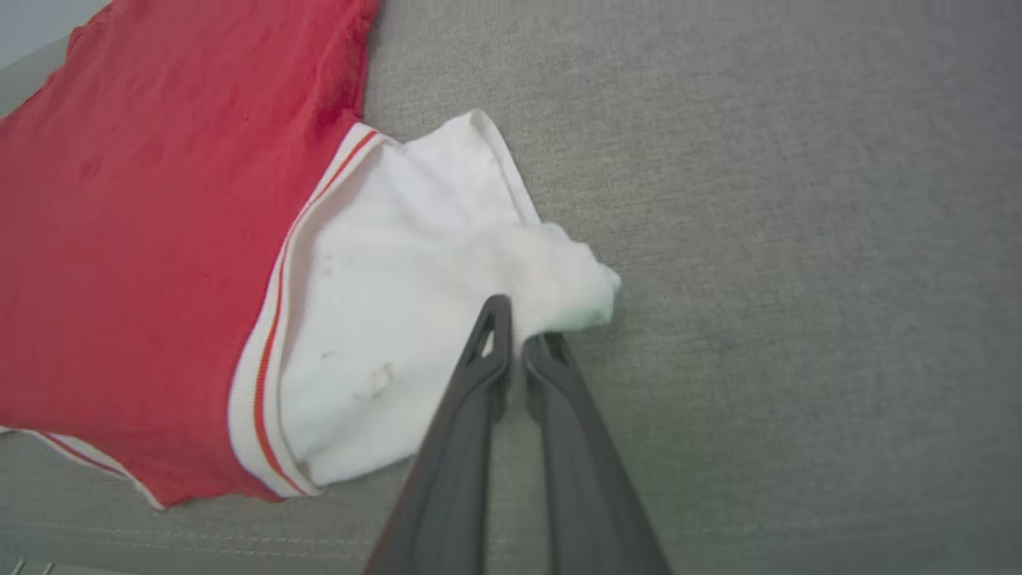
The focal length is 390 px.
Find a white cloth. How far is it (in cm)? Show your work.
Location: (434, 240)
Opposite edges: (280, 376), (533, 205)
Apparent span = sqrt((533 - 280)**2 + (376 - 205)**2) = 305 px
Actual span ~ 11.4 cm
Depth = focal length * actual span / apparent span = 390 * 11.4 / 305 = 14.6 cm
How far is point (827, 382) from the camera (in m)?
0.117
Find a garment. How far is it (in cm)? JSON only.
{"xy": [172, 140], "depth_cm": 21.4}
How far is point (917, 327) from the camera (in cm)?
11.6
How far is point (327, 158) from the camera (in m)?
0.175
